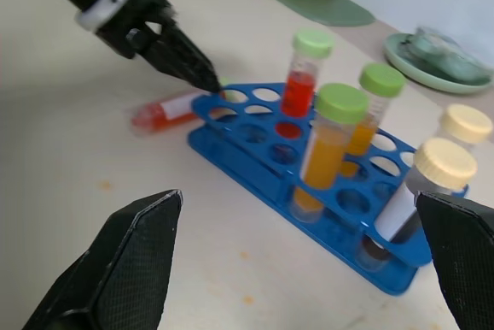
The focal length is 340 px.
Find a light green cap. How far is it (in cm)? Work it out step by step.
Pixel: (342, 103)
Edge pixels: (317, 95), (365, 111)
Size in the image = √((365 − 317)² + (111 − 95)²) = 51 px
Actual size ≈ 3.5 cm
Depth = focal length × actual size / size in the image = 340 × 3.5 / 51 = 23.3 cm
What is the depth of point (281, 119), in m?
0.331
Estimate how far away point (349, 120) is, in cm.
22.8
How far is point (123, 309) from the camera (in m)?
0.063
